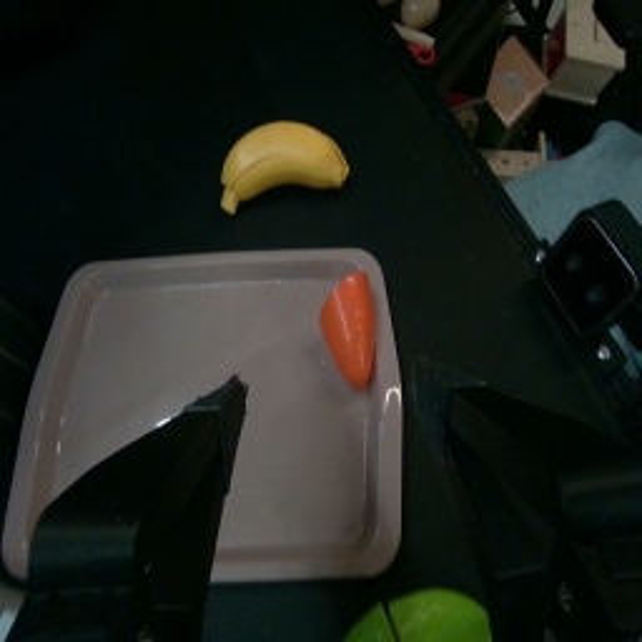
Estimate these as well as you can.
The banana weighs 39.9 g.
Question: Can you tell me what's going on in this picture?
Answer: A dark gripper hovers over a black surface holding a pale pinkish tray with an orange piece in it, a yellow banana beyond it and a partly visible green object at the bottom edge.

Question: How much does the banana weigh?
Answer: 39.9 g

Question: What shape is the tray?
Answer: A square with rounded corners

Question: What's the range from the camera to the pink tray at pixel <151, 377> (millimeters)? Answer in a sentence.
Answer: It's about 262 millimeters away.

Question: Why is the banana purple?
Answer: The banana is actually yellow.

